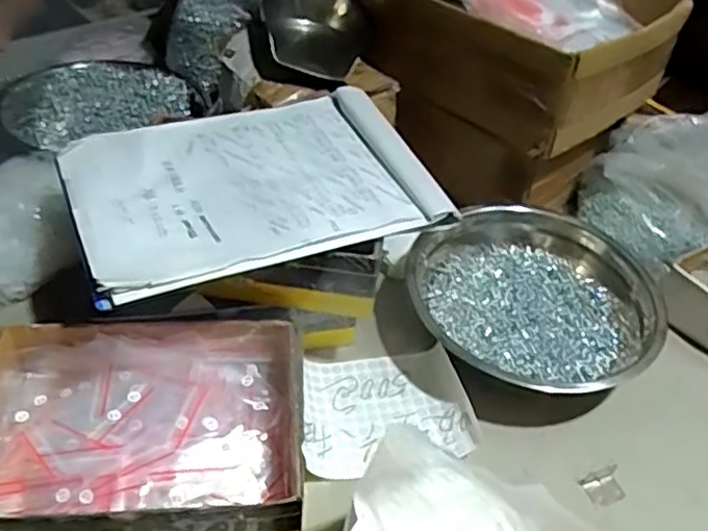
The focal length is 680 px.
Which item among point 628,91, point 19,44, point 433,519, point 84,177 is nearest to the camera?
point 433,519

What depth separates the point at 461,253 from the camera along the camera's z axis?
0.76 m

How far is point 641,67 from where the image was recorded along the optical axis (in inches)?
30.15

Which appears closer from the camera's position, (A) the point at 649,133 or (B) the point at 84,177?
(B) the point at 84,177

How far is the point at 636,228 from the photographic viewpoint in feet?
2.59

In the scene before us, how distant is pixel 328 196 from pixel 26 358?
295 millimetres

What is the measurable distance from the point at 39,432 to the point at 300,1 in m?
0.58

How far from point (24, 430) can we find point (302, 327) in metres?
0.25

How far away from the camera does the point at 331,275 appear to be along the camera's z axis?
57.7cm

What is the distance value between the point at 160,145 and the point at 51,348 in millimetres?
204

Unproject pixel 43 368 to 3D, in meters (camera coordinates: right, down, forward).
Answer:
(-0.270, 0.089, 0.594)

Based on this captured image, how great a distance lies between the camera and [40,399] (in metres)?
0.57

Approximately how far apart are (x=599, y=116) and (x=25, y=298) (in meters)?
0.64

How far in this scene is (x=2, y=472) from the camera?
1.727 feet

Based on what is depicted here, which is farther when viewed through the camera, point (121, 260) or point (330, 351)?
point (330, 351)

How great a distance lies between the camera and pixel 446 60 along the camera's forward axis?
823mm

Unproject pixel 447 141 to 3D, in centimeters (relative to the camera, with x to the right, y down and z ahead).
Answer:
(13.0, -17.3, 95.1)

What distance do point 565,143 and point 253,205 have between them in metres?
0.36

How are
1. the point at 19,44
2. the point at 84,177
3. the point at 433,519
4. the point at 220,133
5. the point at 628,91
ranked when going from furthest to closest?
the point at 19,44, the point at 628,91, the point at 220,133, the point at 84,177, the point at 433,519

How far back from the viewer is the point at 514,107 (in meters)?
0.84

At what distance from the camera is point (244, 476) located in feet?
1.78

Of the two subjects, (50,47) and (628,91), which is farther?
(50,47)

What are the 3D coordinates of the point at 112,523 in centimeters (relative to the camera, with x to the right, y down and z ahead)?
(-16.6, 17.7, 47.0)
